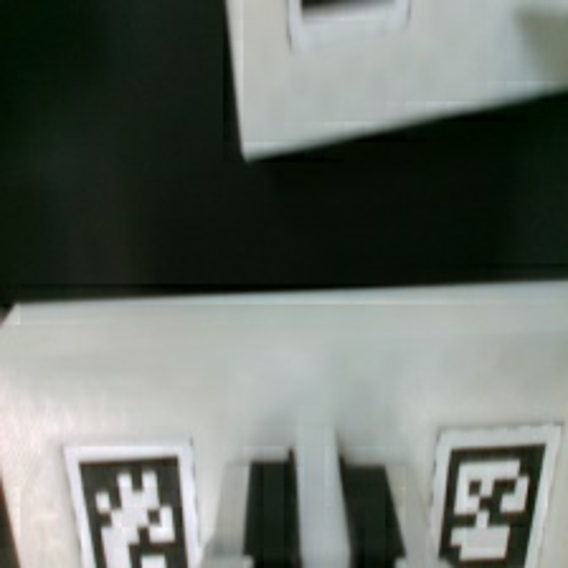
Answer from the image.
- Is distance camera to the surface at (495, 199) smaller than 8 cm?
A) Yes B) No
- B
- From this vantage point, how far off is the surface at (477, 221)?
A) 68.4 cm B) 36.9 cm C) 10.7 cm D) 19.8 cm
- C
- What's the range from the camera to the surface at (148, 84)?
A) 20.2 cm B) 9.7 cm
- B
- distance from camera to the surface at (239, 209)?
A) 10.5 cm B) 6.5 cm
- A
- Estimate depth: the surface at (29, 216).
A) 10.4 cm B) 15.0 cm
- A
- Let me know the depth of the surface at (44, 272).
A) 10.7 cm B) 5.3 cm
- A
